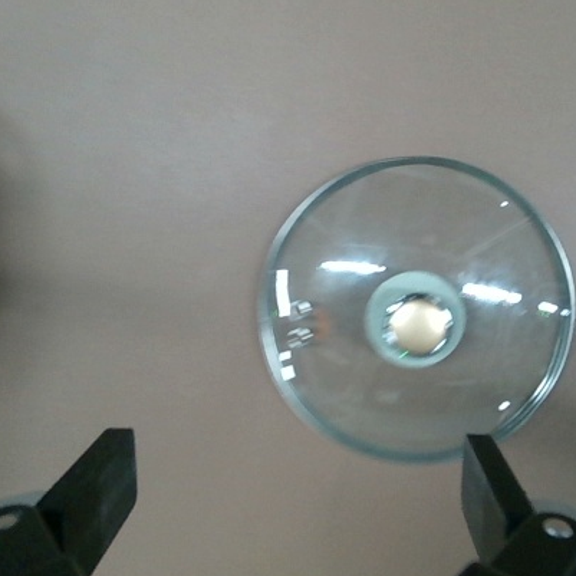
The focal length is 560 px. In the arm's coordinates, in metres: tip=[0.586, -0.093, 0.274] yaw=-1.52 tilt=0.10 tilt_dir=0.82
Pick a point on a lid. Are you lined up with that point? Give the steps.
Lid: at (418, 306)
Where the gripper would land: (346, 325)
Offset right in the image ≈ 0.053 m
Offset up in the image ≈ 0.020 m
Image right, in the arm's axes = (cos(yaw), sin(yaw)) = (cos(-1.52), sin(-1.52)) = (0.051, -0.999)
Image up, in the arm's axes = (-sin(yaw), cos(yaw)) = (0.999, 0.051)
Move = offset right × image right + offset up × image up = 0.053 × (0.051, -0.999) + 0.020 × (0.999, 0.051) = (0.023, -0.052) m
Goal = tip + move = (0.586, -0.093) + (0.023, -0.052) = (0.609, -0.145) m
Distance to move = √(0.023² + (-0.052)²) = 0.057 m
Lined up (within 0.02 m)? 0.057 ≥ 0.02, so no
